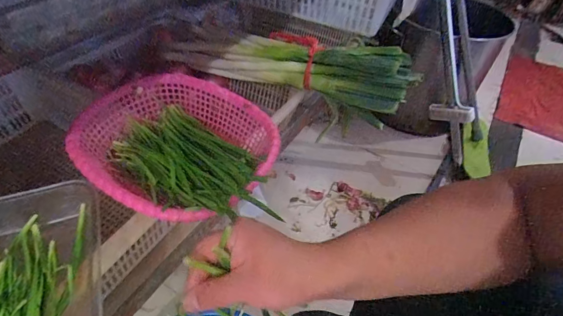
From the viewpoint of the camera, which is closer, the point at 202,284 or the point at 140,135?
the point at 202,284

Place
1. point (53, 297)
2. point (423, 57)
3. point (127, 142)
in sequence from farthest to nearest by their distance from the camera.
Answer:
point (423, 57) > point (127, 142) > point (53, 297)

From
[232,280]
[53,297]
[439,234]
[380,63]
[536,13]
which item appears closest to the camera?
[232,280]

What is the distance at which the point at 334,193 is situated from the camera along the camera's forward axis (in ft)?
3.742

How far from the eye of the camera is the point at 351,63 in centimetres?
72.3

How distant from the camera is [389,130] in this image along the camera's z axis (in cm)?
137.7

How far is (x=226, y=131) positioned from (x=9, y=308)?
38.9 centimetres

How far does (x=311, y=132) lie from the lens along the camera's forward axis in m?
1.342

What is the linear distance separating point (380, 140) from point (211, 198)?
102.0 centimetres

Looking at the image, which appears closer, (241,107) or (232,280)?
(232,280)

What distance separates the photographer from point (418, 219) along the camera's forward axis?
0.363 meters

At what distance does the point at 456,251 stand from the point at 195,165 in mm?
332

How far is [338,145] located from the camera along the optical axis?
4.315 feet

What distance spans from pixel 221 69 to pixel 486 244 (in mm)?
677

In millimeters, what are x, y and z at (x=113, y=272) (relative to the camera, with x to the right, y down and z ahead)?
(-268, 182, 545)

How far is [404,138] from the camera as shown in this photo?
137.4 centimetres

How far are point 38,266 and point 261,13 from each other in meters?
0.969

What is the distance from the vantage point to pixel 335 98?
0.747 meters

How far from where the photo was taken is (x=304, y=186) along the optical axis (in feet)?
3.855

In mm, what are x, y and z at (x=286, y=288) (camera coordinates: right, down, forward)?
(4, 111, 295)

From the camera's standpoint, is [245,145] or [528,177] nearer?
[528,177]

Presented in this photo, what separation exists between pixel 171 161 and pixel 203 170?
61mm

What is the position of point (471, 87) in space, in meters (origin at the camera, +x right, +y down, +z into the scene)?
(0.695, -0.258, 1.334)
